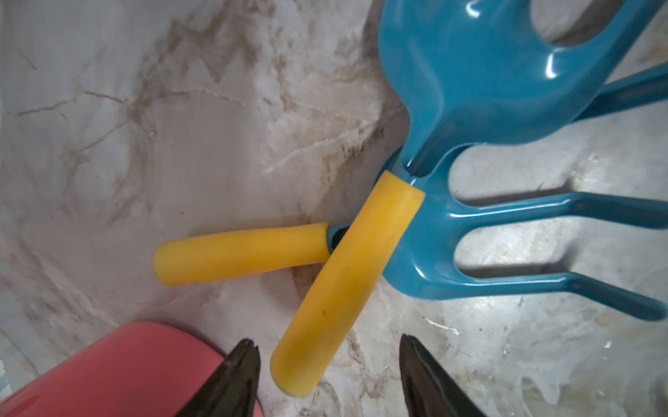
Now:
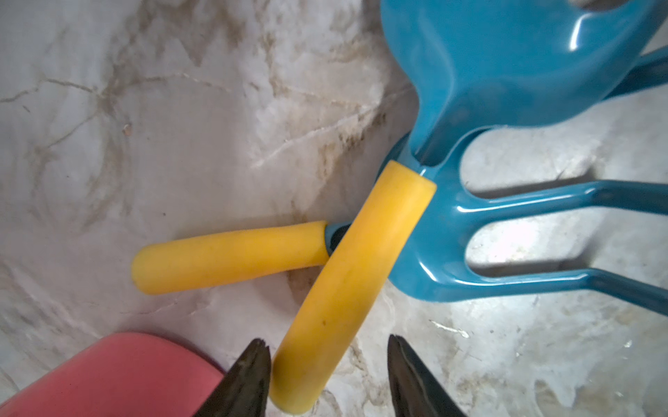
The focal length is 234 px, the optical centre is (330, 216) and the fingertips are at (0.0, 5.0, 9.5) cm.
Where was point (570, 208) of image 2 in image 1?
[550, 216]
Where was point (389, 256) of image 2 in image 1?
[383, 255]
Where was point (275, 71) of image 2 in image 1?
[286, 88]
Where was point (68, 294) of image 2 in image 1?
[90, 285]
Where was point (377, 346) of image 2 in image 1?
[374, 341]
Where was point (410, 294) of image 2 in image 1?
[404, 292]
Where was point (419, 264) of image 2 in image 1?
[412, 265]
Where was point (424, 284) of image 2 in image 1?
[418, 282]
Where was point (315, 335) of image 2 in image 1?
[316, 324]
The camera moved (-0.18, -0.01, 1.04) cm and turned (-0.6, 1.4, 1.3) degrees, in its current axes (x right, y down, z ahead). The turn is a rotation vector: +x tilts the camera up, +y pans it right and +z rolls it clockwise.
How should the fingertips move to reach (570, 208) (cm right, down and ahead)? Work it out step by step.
Same point in image 1: (550, 216)
Lens distortion: small
Corrected for the turn = (550, 216) rotated by (0.6, -1.4, -1.3) degrees = (539, 209)
Parallax in x = 539 - 570 = -31 px
Pixels from centre = 539 - 330 = 209 px
Depth = (focal length · move right - pixels from centre · move ahead) / parallax = (234 · (-0.18) - 209 · 1.04) / (-31) = (-42.12 - 217.36) / (-31) = -259.48 / (-31) = 8.4 cm
Right of the camera = (x - centre x) · depth / focal length = (570 - 330) · 8.4 / 234 = 8.6 cm
Down from the camera = (y - centre y) · depth / focal length = (208 - 216) · 8.4 / 234 = -0.3 cm
From the fingertips = (right, down, depth) - fingertips = (8.6, -0.3, 8.4) - (0.0, 5.0, 9.5) = (8.6, -5.3, -1.1) cm
Between the fingers? no
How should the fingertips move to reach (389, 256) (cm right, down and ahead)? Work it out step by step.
Same point in image 1: (383, 255)
Lens distortion: small
Corrected for the turn = (383, 255) rotated by (0.6, -1.4, -1.3) degrees = (378, 251)
Parallax in x = 378 - 389 = -11 px
Pixels from centre = 378 - 330 = 48 px
Depth = (focal length · move right - pixels from centre · move ahead) / parallax = (234 · (-0.18) - 48 · 1.04) / (-11) = (-42.12 - 49.92) / (-11) = -92.04 / (-11) = 8.4 cm
Right of the camera = (x - centre x) · depth / focal length = (389 - 330) · 8.4 / 234 = 2.1 cm
Down from the camera = (y - centre y) · depth / focal length = (256 - 216) · 8.4 / 234 = 1.4 cm
From the fingertips = (right, down, depth) - fingertips = (2.1, 1.4, 8.4) - (0.0, 5.0, 9.5) = (2.1, -3.6, -1.1) cm
Between the fingers? no
